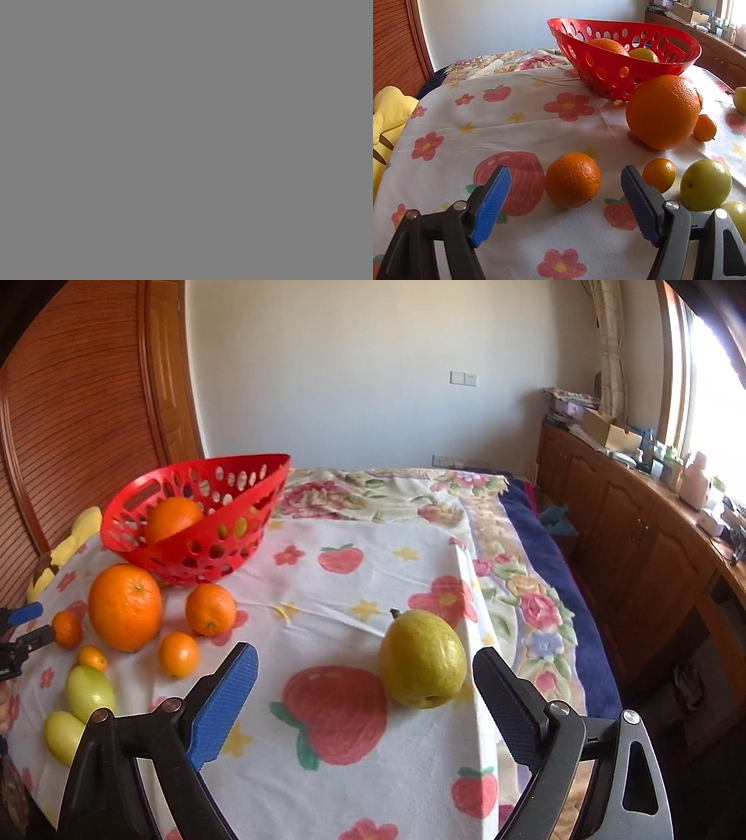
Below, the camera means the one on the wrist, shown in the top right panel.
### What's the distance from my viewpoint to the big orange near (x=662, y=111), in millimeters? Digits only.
153

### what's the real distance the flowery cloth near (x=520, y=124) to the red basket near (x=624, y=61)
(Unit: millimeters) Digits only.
145

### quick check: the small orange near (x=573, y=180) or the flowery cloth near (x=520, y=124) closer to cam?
small orange

